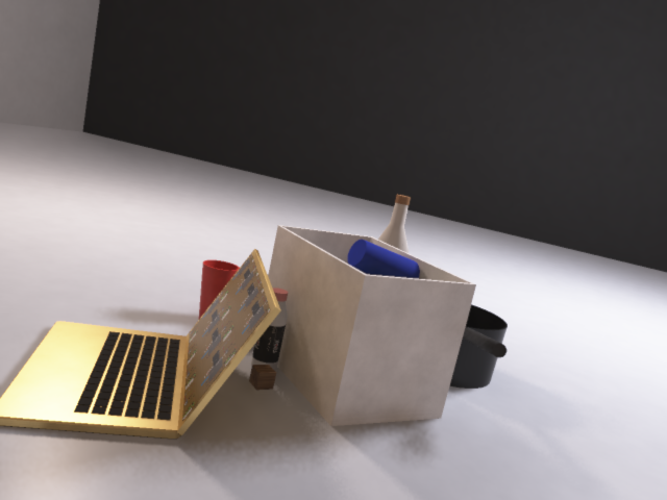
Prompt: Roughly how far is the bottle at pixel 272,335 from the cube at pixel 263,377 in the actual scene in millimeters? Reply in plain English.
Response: Best guess: 82 mm.

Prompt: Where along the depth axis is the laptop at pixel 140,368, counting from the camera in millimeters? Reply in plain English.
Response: About 820 mm from the camera.

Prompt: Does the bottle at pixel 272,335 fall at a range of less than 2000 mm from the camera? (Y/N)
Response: Y

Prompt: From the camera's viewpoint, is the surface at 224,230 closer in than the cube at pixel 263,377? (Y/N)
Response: N

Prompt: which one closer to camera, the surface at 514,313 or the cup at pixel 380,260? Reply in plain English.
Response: The cup at pixel 380,260 is closer to the camera.

